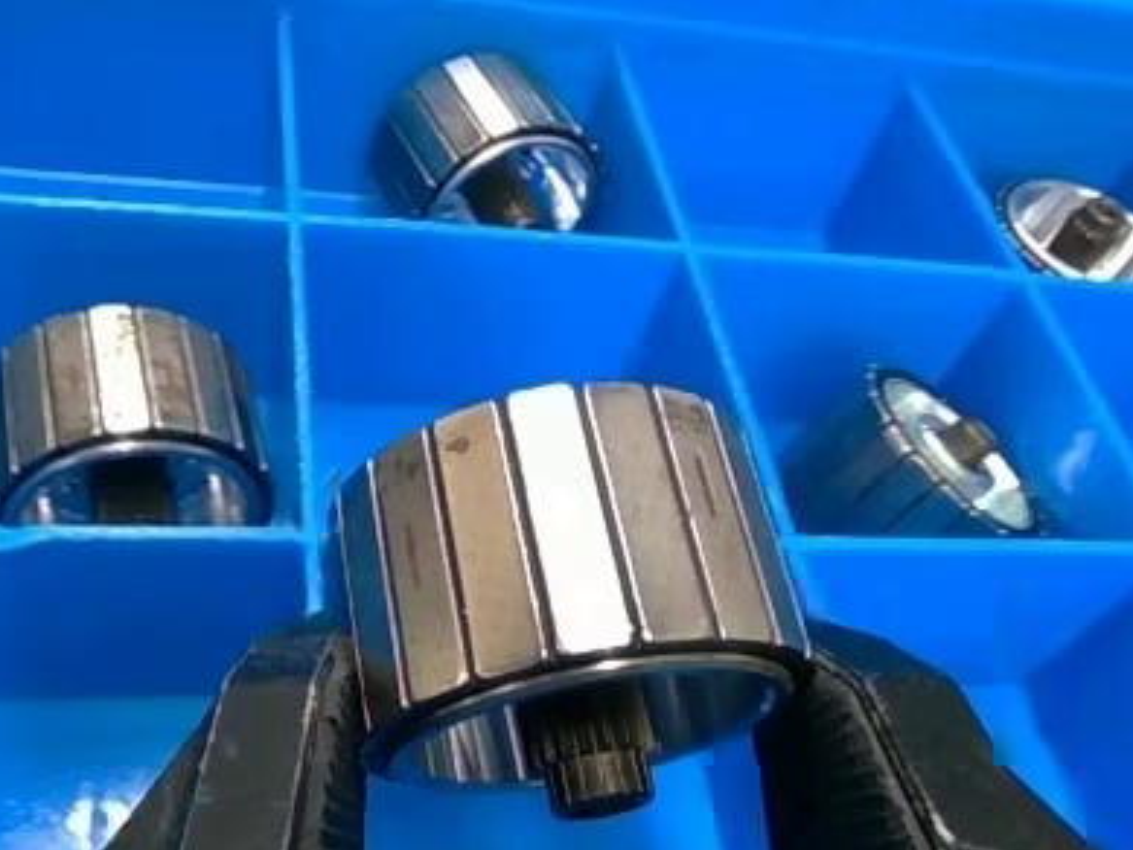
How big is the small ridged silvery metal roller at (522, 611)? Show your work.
True span ≈ 3.2 cm
Opposite edges: (358, 647), (780, 556)
Apparent span = sqrt((780 - 358)^2 + (647 - 556)^2) = 432 px
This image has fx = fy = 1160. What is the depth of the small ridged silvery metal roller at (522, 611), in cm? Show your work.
Distance = focal length * true span / apparent span = 1160 * 3.2 / 432 = 8.6 cm
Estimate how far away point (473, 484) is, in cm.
8.6
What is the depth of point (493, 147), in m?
0.156
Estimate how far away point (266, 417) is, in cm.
15.1
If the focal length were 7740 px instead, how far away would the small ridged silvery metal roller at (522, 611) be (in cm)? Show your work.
Distance = focal length * true span / apparent span = 7740 * 3.2 / 432 = 57.3 cm
